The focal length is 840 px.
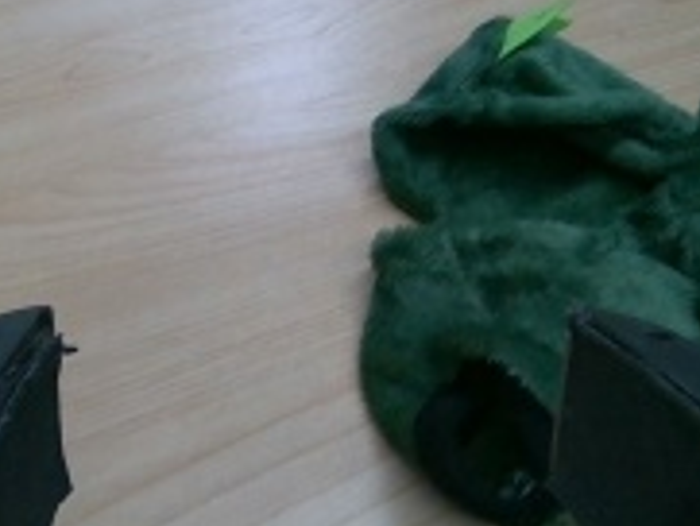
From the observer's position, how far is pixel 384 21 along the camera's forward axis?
1.102ft

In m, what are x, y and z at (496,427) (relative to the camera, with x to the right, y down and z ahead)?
(0.032, 0.037, 0.192)

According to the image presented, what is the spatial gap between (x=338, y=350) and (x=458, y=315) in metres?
0.033

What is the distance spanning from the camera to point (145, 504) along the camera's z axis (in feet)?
0.620

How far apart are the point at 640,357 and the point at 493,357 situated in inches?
4.39

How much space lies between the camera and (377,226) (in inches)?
10.30

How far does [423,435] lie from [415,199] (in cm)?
8.9

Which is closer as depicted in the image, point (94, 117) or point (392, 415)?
point (392, 415)

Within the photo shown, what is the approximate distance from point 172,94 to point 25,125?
5.1cm

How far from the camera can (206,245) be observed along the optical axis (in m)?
0.245

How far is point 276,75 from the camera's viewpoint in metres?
0.304

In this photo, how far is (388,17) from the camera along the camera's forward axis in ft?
1.107

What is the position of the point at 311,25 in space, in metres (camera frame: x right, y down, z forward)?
(-0.016, -0.090, 0.327)

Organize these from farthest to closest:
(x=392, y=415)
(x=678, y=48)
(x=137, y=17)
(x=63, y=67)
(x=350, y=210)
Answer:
1. (x=678, y=48)
2. (x=137, y=17)
3. (x=63, y=67)
4. (x=350, y=210)
5. (x=392, y=415)

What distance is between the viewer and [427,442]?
0.633ft

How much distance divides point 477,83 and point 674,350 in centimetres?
20.1

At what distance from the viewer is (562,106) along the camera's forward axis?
0.265m

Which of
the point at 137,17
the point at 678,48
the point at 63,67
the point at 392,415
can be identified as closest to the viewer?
the point at 392,415

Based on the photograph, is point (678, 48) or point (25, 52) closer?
point (25, 52)

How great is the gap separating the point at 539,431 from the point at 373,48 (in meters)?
0.182

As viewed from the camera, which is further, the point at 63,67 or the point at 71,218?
the point at 63,67

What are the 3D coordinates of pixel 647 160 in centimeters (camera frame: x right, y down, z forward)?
(8.8, -3.0, 27.2)

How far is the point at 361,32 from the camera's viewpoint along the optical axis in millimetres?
328
